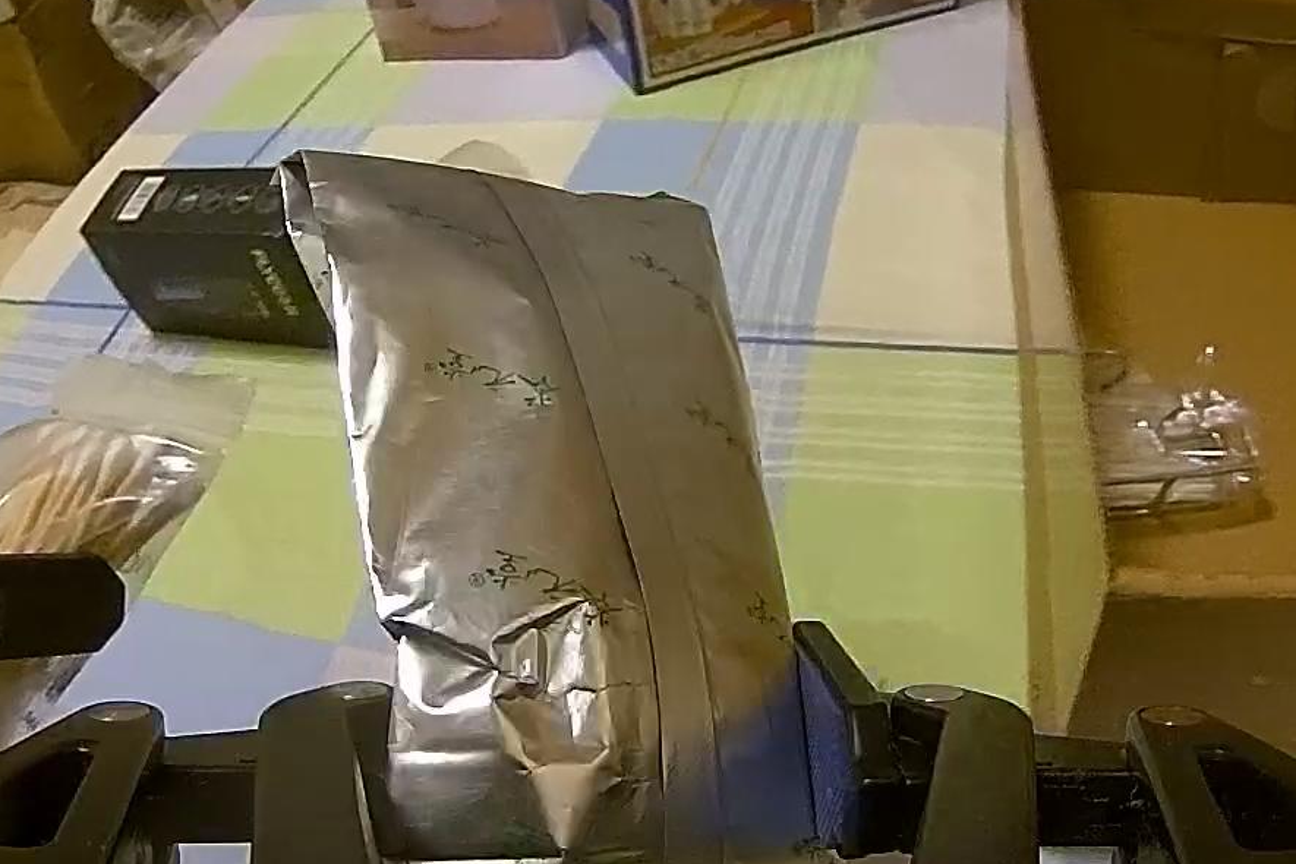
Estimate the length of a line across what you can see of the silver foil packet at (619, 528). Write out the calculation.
Actual size ≈ 4.8 cm
Opposite edges: (371, 571), (765, 503)
Size in pixels = √((765 − 371)² + (571 − 503)²) = 400 px
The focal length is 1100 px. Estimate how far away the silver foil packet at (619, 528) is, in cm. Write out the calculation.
Depth = focal length × actual size ÷ size in pixels = 1100 × 4.8 ÷ 400 = 13.2 cm
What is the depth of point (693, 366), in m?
0.139
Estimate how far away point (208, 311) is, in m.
0.508
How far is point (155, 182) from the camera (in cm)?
49.0
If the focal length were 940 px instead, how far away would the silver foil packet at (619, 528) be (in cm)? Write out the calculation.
Depth = focal length × actual size ÷ size in pixels = 940 × 4.8 ÷ 400 = 11.3 cm
